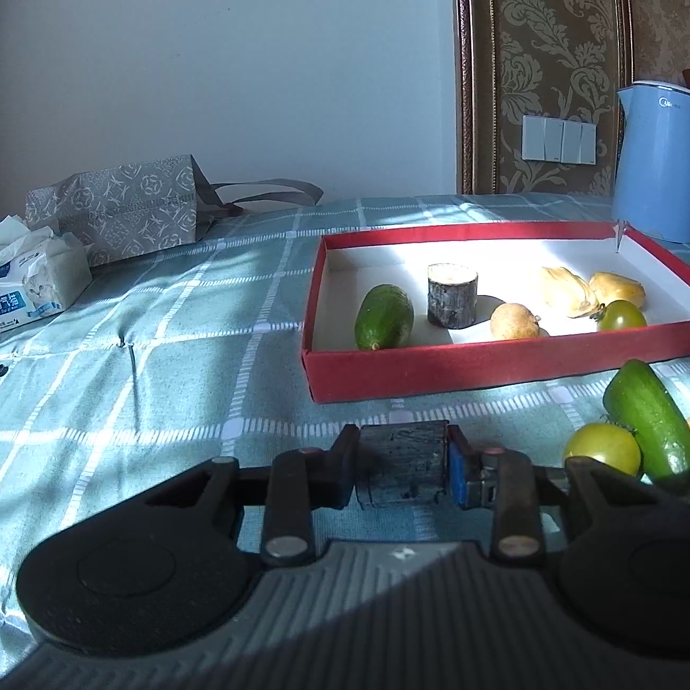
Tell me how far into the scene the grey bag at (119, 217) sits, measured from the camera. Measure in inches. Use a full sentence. In this image, the depth of the grey bag at (119, 217) is roughly 16 inches.
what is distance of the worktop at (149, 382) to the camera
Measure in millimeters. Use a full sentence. The camera is separated from the worktop at (149, 382) by 220 millimeters.
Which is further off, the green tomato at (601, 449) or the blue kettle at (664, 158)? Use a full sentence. Comparing the blue kettle at (664, 158) and the green tomato at (601, 449), the more distant object is the blue kettle.
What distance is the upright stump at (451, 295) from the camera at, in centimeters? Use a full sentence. The range from the camera to the upright stump at (451, 295) is 25 centimeters.
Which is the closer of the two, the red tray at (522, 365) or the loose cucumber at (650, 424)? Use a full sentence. Of the red tray at (522, 365) and the loose cucumber at (650, 424), the camera is closer to the loose cucumber.
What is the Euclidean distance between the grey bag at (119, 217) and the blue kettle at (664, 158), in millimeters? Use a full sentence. The direct distance between the grey bag at (119, 217) and the blue kettle at (664, 158) works out to 739 millimeters.
